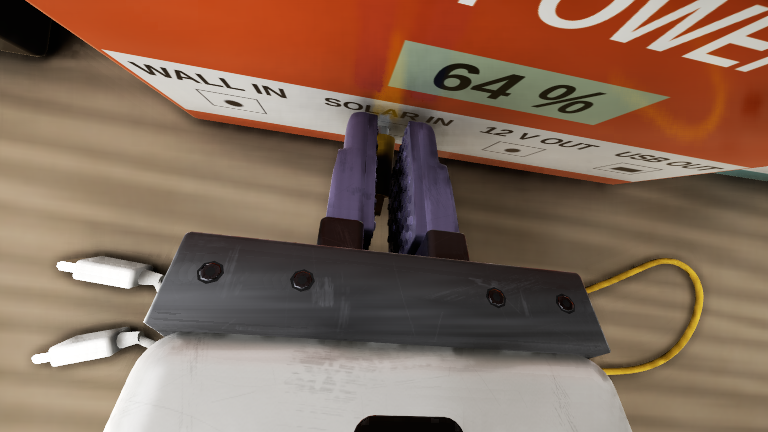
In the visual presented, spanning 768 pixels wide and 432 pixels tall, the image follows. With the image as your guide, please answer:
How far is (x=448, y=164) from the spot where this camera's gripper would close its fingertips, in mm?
77

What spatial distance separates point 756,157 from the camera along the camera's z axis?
0.12m

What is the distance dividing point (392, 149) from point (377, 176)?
1.5cm

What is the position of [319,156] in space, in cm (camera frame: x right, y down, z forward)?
(-3.9, -3.6, 18.1)

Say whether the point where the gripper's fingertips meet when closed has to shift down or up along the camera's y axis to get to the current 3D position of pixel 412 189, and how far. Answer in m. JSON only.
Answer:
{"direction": "down", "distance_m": 0.018}

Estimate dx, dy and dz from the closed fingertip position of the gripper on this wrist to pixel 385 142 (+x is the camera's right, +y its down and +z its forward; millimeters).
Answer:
(1, -6, 5)

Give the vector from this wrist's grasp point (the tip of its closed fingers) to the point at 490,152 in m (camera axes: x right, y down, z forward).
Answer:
(0.057, -0.007, 0.032)

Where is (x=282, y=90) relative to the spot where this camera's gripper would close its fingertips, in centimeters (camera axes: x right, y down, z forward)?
(-3.7, -2.0, -1.7)

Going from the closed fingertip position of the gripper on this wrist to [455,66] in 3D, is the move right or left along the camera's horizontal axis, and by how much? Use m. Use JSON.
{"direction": "right", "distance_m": 0.019}

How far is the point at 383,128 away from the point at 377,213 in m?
0.04

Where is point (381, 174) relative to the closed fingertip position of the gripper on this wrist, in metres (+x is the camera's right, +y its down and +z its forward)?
(-0.001, 0.008, 0.003)

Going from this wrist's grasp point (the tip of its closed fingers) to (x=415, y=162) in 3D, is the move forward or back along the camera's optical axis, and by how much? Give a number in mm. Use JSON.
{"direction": "back", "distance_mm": 28}

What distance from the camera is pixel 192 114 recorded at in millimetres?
158

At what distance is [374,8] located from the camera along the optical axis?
63mm

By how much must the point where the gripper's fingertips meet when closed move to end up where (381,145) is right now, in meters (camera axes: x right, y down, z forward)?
(-0.001, -0.005, 0.005)

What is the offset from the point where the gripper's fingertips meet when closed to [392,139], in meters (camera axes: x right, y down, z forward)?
(0.004, -0.008, 0.008)

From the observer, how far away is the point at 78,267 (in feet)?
0.48

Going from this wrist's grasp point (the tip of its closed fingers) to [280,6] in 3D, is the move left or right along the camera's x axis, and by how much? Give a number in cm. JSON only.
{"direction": "left", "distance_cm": 2.2}

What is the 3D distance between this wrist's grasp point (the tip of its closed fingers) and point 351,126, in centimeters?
2.6
